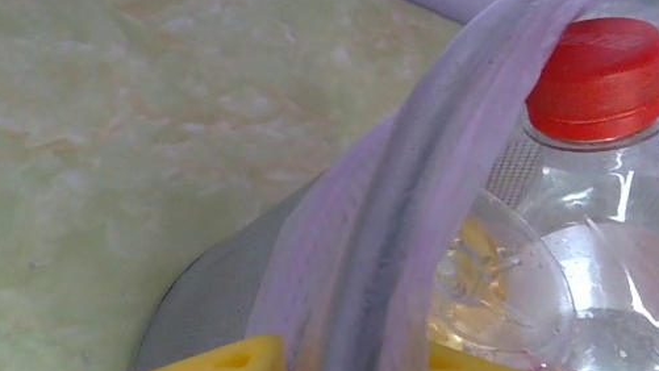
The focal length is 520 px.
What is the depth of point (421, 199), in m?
0.077
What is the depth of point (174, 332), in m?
0.310
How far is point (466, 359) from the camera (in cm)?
7.4
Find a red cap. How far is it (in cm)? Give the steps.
Position in the image: (600, 91)
Opposite edges: (594, 18), (600, 140)
Apparent size = sqrt((600 - 594)**2 + (140 - 18)**2) = 122 px
Physical size ~ 2.7 cm
Depth = focal length * physical size / apparent size = 520 * 2.7 / 122 = 11.5 cm
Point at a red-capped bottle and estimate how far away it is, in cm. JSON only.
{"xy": [643, 255], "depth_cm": 12.7}
